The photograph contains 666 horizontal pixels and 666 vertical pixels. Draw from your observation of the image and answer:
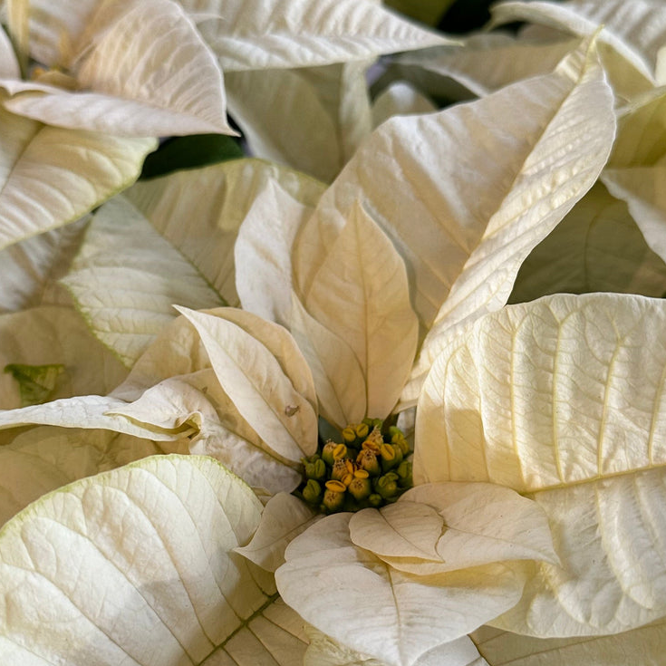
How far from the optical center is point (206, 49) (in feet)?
1.17

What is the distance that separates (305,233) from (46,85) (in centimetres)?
14

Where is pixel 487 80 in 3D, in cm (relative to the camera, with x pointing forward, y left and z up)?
(46, -7, 12)

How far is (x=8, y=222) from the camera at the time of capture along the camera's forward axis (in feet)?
1.07

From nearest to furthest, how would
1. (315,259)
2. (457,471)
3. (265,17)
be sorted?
(457,471) → (315,259) → (265,17)

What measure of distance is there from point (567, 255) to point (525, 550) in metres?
0.18

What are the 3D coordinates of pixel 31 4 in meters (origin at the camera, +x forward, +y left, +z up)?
(0.45, 0.14, 0.15)

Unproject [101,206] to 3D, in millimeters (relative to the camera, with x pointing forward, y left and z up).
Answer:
(388, 94, 51)

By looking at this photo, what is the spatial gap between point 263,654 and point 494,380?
95mm

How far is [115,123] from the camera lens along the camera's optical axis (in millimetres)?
354

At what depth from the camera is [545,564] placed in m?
0.24

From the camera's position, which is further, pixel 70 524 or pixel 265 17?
pixel 265 17

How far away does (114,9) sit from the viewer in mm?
438

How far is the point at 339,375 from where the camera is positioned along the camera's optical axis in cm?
33

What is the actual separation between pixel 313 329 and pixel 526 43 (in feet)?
0.73

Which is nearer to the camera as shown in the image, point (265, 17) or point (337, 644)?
point (337, 644)

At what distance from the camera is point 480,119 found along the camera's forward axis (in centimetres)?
33

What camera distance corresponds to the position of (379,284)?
1.02 ft

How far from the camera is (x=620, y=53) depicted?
41cm

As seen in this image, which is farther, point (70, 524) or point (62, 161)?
point (62, 161)

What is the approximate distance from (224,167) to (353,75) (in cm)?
9

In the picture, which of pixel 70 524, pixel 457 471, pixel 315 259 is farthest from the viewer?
pixel 315 259

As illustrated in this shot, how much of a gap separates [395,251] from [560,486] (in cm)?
10
